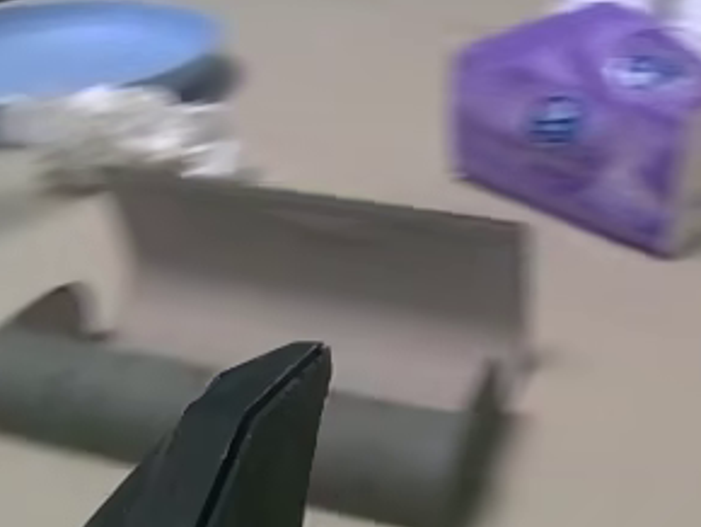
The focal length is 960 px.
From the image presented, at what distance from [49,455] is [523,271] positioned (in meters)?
0.150

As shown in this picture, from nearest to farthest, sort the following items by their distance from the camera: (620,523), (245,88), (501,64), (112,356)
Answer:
(620,523), (112,356), (501,64), (245,88)

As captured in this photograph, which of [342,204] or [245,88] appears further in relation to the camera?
[245,88]

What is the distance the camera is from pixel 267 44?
64.8cm

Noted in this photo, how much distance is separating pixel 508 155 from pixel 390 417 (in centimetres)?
19.0

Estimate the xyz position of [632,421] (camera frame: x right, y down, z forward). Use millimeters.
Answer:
(86, 48, 282)

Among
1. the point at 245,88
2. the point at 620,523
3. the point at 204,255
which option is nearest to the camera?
the point at 620,523

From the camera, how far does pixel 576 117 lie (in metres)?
0.378

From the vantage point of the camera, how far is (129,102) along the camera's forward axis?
0.445 m

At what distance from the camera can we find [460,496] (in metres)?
0.254

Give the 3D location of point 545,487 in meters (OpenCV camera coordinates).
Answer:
(0.054, 0.062, 0.259)

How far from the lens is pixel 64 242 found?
0.405 metres

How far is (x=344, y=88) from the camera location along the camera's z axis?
1.861 feet

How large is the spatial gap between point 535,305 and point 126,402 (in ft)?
0.486

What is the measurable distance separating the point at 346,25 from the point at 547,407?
1.490 feet

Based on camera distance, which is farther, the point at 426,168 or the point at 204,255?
the point at 426,168

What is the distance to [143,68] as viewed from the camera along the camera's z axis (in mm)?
589

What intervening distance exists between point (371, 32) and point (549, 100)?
1.011 ft

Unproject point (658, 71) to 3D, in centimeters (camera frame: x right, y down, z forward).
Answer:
(12.0, -7.5, 36.2)

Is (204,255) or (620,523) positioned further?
(204,255)

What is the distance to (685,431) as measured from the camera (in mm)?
276

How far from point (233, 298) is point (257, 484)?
0.814ft

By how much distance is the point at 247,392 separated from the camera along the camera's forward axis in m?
0.107
